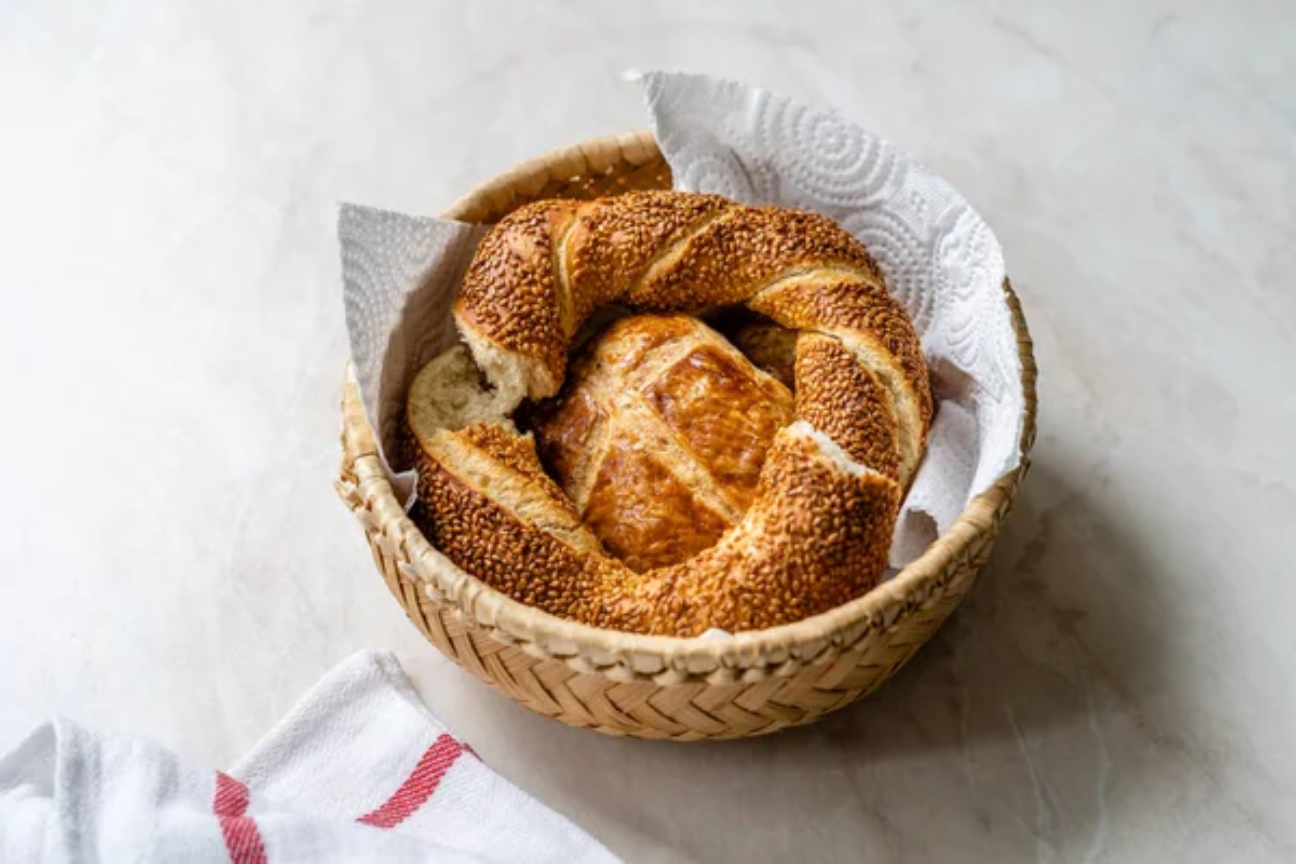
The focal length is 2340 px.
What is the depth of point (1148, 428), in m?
0.847
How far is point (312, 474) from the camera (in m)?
0.856
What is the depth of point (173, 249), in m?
0.943
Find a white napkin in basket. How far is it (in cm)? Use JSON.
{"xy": [754, 171], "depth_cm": 84.1}
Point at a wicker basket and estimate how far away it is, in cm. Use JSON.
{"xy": [636, 659], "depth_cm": 67.7}
